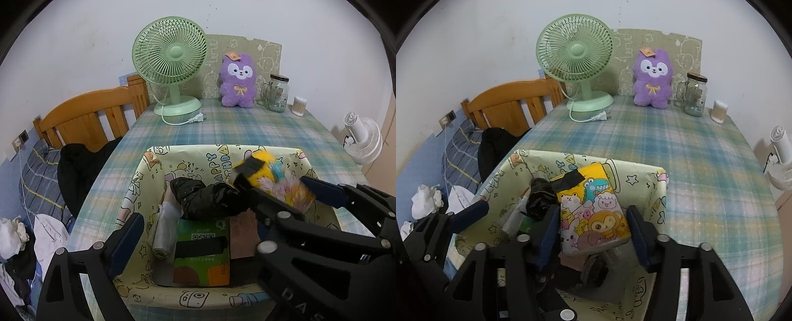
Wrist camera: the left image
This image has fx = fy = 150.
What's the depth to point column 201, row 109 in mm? 496 millimetres.
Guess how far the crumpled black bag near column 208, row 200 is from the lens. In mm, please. 124 millimetres.
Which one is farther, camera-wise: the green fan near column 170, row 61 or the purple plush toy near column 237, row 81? The purple plush toy.
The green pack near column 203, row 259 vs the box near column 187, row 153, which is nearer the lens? The green pack.
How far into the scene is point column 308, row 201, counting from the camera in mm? 103 millimetres.
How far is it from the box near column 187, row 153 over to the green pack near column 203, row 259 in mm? 113 millimetres.
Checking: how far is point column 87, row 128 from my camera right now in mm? 641 millimetres.
